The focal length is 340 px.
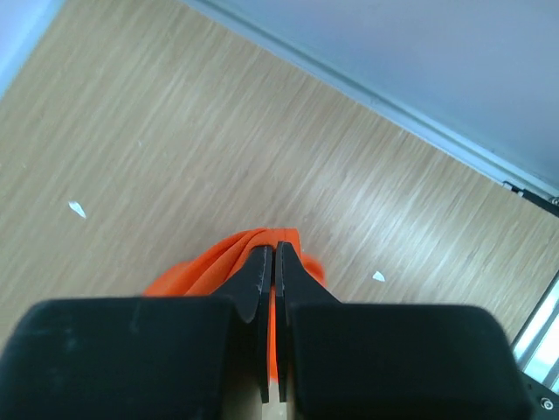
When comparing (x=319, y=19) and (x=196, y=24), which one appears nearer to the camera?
(x=319, y=19)

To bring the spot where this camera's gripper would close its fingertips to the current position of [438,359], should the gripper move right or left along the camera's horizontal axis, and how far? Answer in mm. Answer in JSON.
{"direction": "right", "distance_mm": 17}

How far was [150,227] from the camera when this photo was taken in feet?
1.381

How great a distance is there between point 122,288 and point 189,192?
0.144 meters

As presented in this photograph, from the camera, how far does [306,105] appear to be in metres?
0.412

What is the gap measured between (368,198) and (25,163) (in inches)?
17.57

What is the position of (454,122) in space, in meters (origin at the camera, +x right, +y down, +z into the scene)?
(0.196, -0.097, 0.382)

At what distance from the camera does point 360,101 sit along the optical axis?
1.344 ft

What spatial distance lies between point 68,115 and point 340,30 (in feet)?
1.189

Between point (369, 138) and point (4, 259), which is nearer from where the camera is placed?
point (369, 138)

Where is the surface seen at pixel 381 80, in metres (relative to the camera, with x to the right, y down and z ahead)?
(0.116, -0.149, 0.395)

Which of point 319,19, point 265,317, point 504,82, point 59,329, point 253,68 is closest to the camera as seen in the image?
point 59,329

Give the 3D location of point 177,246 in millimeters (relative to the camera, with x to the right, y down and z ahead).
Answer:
(-125, 44, 414)

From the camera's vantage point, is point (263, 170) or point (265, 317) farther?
point (263, 170)

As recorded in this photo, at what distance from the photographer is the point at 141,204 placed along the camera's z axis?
42.5cm

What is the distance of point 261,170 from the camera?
41.1 centimetres

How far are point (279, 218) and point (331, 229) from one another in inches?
2.41

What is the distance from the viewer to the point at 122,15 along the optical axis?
0.455 metres

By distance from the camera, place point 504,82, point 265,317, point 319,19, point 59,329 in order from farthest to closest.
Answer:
1. point 319,19
2. point 504,82
3. point 265,317
4. point 59,329

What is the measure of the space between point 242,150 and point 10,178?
31.8 centimetres

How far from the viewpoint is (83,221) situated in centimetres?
43.3

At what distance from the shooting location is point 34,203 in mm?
443

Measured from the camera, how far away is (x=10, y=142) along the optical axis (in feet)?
1.497

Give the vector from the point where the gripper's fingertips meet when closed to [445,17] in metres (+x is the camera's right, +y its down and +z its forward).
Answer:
(0.136, -0.173, 0.124)

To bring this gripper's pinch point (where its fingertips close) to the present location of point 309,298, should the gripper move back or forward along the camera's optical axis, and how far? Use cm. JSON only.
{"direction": "back", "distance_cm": 6.4}

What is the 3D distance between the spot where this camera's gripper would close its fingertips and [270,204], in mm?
258

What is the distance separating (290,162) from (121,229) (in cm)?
22.6
